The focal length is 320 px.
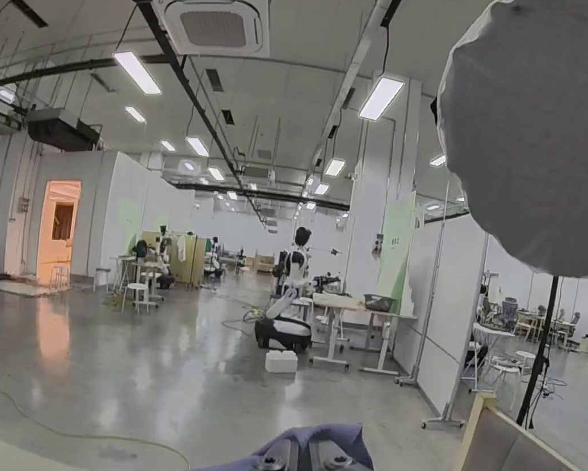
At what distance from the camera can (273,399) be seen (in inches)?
95.17

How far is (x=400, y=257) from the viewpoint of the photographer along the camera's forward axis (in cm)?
354.8

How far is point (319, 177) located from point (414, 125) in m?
2.427

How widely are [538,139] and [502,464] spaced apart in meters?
0.798

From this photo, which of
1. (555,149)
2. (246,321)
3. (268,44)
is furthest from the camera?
(246,321)

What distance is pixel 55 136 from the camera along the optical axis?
5.361 metres

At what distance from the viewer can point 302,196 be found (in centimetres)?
717.6

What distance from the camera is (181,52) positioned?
10.256 feet

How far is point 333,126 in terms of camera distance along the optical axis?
261.76 inches

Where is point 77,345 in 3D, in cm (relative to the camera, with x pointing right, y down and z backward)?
(-238.4, 106.7, -286.8)

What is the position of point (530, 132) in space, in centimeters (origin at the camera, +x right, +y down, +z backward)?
(54.3, -27.3, -61.3)

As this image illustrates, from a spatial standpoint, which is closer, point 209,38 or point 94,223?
point 209,38

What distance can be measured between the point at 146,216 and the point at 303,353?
5.224 m

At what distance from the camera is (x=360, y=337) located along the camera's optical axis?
186.88 inches

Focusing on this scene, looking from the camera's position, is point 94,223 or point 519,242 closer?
point 519,242

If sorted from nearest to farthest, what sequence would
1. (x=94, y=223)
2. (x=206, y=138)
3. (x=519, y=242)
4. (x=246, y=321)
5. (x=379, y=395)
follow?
(x=519, y=242)
(x=379, y=395)
(x=246, y=321)
(x=94, y=223)
(x=206, y=138)

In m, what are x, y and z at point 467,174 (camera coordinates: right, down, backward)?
(0.442, -0.175, -0.758)

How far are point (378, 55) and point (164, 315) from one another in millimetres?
5545

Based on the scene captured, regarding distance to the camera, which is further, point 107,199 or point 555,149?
point 107,199

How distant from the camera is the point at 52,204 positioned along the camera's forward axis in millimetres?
5993

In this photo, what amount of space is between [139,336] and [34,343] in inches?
51.67

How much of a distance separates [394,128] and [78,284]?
7.053 meters

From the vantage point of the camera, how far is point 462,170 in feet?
2.490
